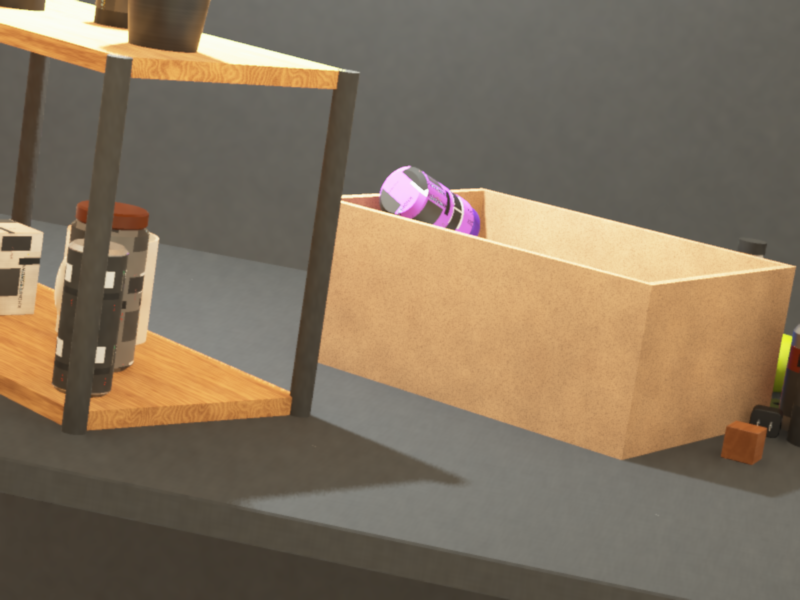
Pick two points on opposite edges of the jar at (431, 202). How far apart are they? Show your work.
Real span ~ 4.5 cm
Edge pixels: (426, 223), (437, 182)
Span in the image = sqrt((437 - 426)**2 + (223 - 182)**2) = 42 px
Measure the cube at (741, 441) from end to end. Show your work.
Real span ~ 3.9 cm
Edge pixels: (724, 438), (763, 446)
Span in the image = sqrt((763 - 724)**2 + (446 - 438)**2) = 40 px
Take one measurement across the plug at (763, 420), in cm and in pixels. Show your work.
Real span ~ 3.2 cm
Edge pixels: (750, 418), (781, 424)
Span in the image = sqrt((781 - 750)**2 + (424 - 418)**2) = 32 px
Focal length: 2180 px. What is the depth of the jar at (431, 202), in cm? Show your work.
Distance from the camera = focal length * real span / span in the image = 2180 * 4.5 / 42 = 233.6 cm
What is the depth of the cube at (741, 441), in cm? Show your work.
Distance from the camera = focal length * real span / span in the image = 2180 * 3.9 / 40 = 212.6 cm
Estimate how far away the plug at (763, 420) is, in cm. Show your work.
Distance from the camera = focal length * real span / span in the image = 2180 * 3.2 / 32 = 218.0 cm
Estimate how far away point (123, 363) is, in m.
2.029
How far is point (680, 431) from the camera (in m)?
2.147
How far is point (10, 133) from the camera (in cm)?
299.7
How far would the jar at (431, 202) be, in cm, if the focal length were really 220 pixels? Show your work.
Distance from the camera = focal length * real span / span in the image = 220 * 4.5 / 42 = 23.6 cm
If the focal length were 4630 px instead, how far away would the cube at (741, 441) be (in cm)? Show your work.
Distance from the camera = focal length * real span / span in the image = 4630 * 3.9 / 40 = 451.4 cm
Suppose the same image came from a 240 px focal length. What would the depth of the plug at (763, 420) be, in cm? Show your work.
Distance from the camera = focal length * real span / span in the image = 240 * 3.2 / 32 = 24.0 cm
